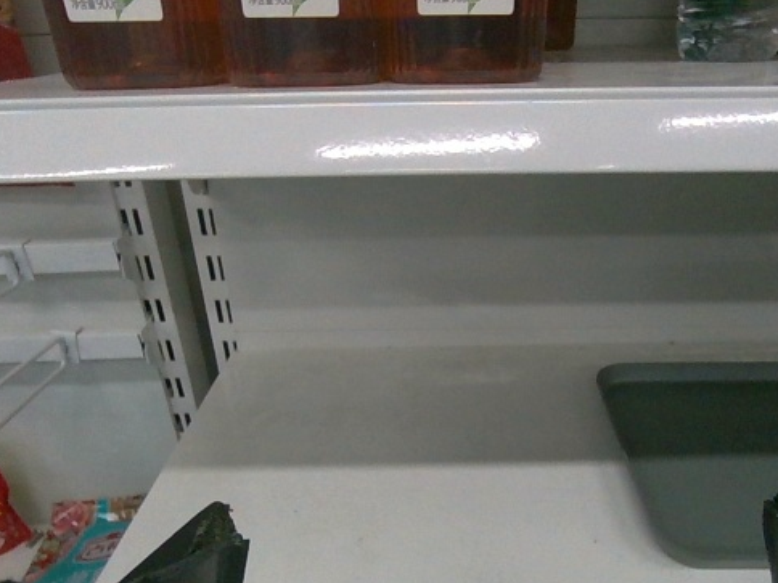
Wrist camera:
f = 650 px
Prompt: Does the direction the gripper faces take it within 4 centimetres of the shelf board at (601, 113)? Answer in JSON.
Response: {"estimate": false}

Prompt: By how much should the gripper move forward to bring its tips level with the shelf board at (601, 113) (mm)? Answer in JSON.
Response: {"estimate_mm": 167}

